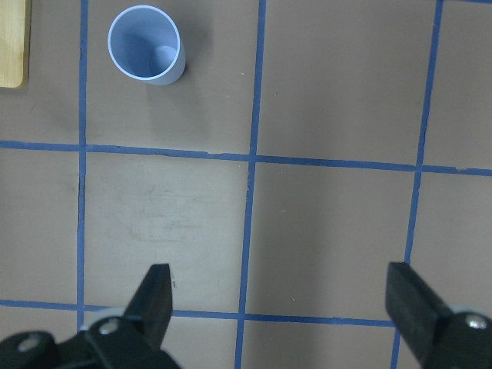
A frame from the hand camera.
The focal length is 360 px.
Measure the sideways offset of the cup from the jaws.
160 mm left
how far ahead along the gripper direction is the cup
352 mm
